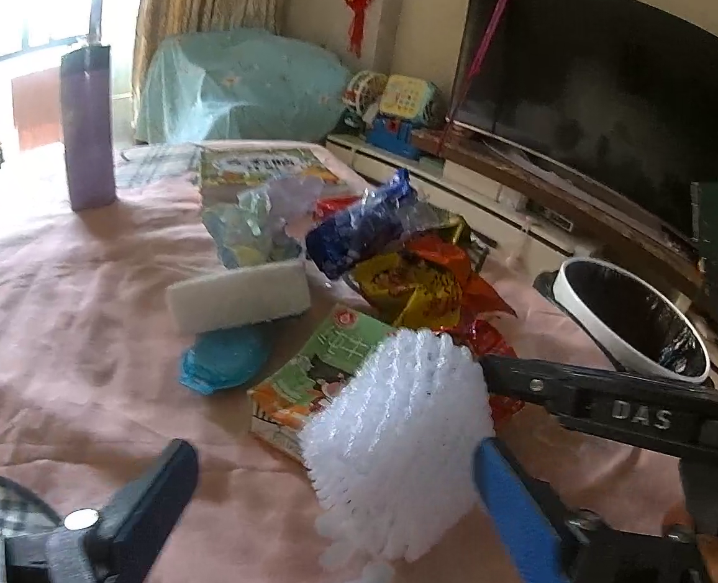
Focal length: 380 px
1. How much is the distance from the dark blue bag at (363, 221) to the pink-covered table at (41, 326) in m? Number only.
0.240
2. How much is the distance from the blue round wrapper at (225, 357) to the purple flask at (88, 128) in m? Number only.
0.334
3. How much is the distance from the white foam block at (240, 298) to the green carton at (314, 382) in m? Number only.
0.062
4. How much is the distance from point (265, 132) to point (387, 138) in m? Number only.
0.507
5. How much is the distance from point (283, 189) to point (196, 82) in m? Number only.
1.676
6. How much is the distance from point (195, 76) to point (277, 458) in m? Number only.
1.871
